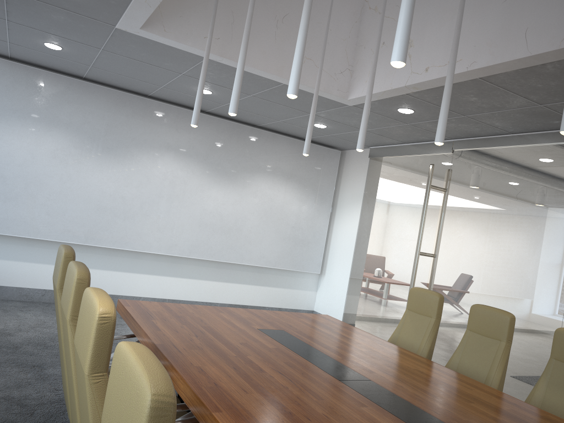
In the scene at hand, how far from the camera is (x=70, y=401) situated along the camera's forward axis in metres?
2.90

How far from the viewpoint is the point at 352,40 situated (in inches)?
240

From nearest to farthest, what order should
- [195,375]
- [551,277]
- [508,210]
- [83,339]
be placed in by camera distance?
[83,339]
[195,375]
[551,277]
[508,210]

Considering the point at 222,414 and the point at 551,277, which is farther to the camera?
the point at 551,277

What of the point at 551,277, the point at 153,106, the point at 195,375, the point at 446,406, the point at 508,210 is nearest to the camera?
the point at 195,375

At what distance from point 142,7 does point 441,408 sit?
3949 mm

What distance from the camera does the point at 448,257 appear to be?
279 inches

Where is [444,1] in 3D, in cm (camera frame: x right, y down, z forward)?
(163, -211, 490)

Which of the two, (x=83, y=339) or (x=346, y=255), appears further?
(x=346, y=255)

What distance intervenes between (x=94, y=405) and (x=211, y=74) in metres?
4.94

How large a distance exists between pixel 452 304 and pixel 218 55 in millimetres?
4588

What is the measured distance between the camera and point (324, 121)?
7.61m

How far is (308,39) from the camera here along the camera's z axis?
19.1 ft

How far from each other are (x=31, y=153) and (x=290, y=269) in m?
4.83

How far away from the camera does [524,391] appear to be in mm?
5768

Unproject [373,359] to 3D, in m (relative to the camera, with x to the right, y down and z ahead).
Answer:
(0.71, 1.15, 3.79)

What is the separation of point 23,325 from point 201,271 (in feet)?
10.4

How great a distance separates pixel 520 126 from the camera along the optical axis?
6021mm

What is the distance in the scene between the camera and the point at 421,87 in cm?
518

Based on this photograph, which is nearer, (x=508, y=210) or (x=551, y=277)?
(x=551, y=277)

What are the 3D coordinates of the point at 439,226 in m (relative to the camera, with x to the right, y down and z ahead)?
(2.36, 0.22, 7.33)

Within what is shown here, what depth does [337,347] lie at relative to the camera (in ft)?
13.1

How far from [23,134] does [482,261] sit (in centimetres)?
671
